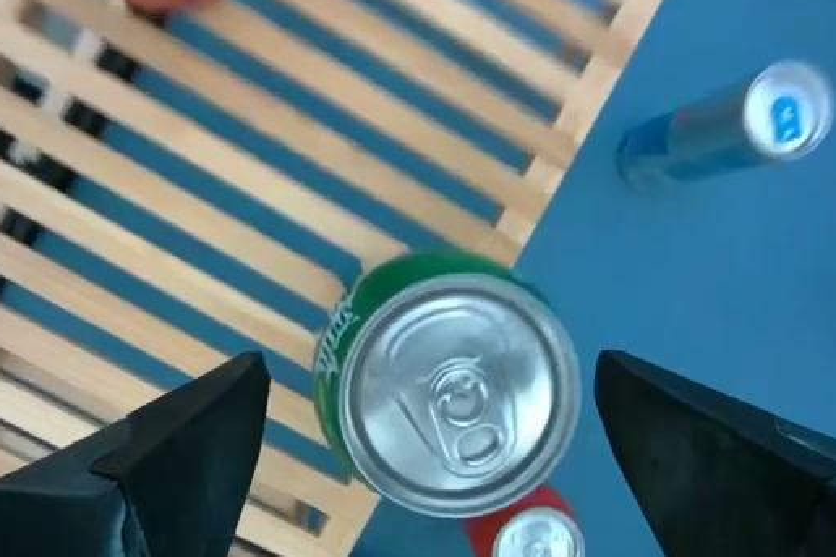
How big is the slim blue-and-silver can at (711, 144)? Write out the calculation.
Physical size ≈ 13.7 cm
Edges: (629, 182), (829, 91)
Apparent size = √((829 - 629)² + (182 - 91)²) = 220 px
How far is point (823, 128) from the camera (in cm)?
29.1
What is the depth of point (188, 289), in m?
0.225
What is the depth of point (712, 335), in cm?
42.6
